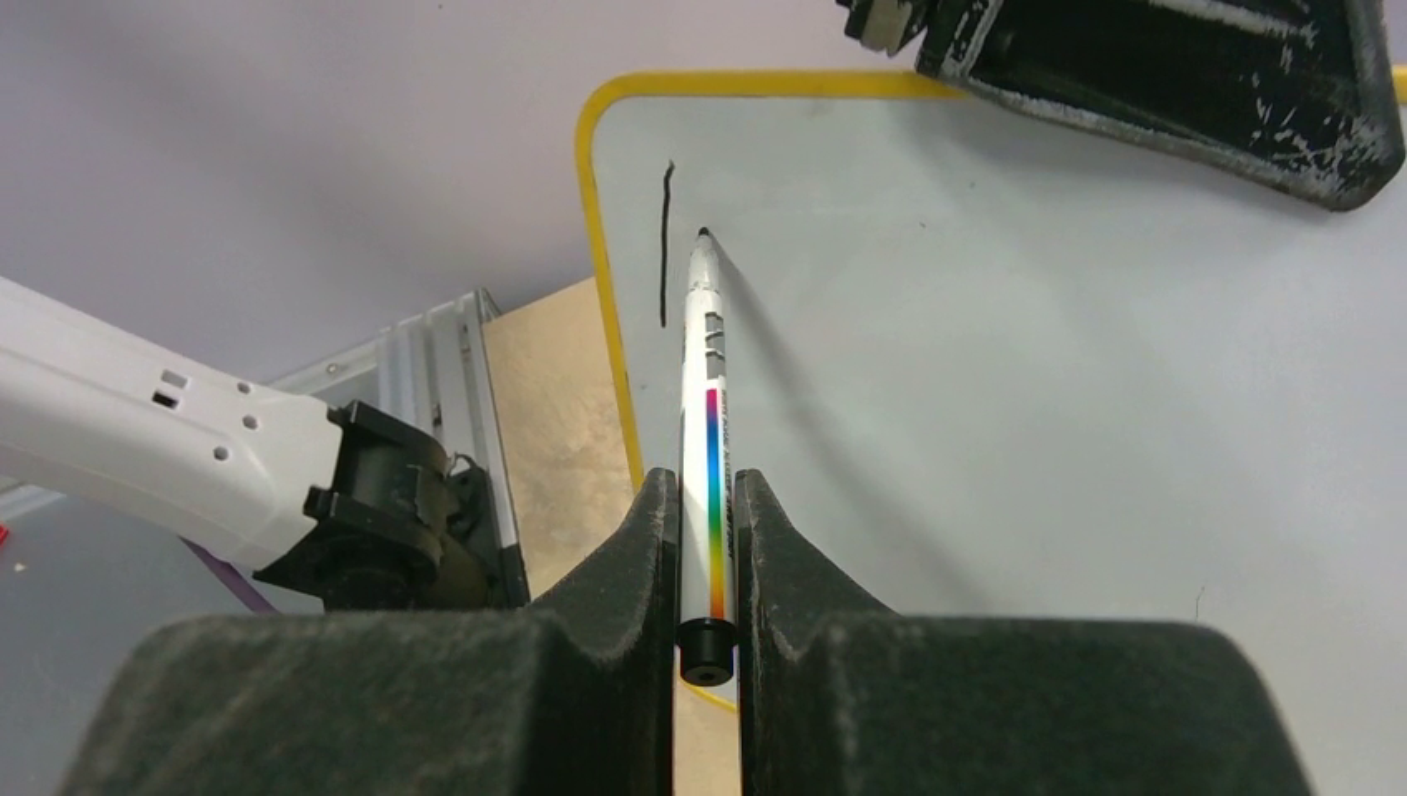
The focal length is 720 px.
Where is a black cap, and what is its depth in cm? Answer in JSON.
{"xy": [705, 634], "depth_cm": 11.3}
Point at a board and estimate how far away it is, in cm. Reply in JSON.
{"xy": [1067, 340], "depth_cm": 17.8}
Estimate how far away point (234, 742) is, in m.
0.03
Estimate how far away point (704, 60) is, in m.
0.54
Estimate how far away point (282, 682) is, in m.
0.03
